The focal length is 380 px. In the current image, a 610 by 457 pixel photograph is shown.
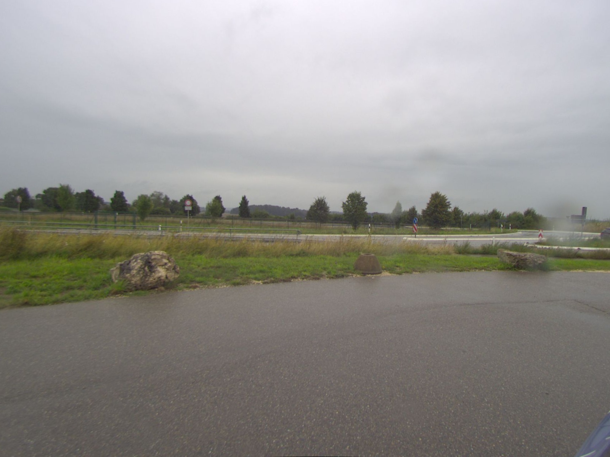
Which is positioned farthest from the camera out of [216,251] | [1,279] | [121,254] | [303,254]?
[303,254]

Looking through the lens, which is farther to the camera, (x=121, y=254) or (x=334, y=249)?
(x=334, y=249)

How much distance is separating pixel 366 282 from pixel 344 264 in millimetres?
1971

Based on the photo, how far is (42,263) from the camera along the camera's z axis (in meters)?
7.41

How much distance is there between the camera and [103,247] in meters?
8.56

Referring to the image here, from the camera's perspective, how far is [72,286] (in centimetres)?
621

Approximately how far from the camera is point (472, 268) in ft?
32.2

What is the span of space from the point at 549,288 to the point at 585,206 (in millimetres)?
43744

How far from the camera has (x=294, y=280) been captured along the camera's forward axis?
7867 millimetres

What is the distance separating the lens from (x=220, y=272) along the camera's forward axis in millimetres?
7895

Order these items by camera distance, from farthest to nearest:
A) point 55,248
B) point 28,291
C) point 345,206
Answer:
point 345,206 > point 55,248 > point 28,291

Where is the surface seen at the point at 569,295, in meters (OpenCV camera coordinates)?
(4.87, 1.19, 6.82)

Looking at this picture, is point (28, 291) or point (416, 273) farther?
point (416, 273)

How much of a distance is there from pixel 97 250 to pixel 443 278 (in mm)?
7648

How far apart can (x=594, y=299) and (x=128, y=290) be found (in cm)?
802

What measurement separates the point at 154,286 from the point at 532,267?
9322 mm

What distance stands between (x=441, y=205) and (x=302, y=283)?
49.9 meters

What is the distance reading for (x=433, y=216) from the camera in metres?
53.7

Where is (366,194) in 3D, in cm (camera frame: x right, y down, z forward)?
(732, -387, 4489)

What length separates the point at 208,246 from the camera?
395 inches

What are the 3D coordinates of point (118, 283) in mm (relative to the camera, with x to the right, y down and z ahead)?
(-3032, 861, 6296)

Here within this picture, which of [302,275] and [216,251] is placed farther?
[216,251]

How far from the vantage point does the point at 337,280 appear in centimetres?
793
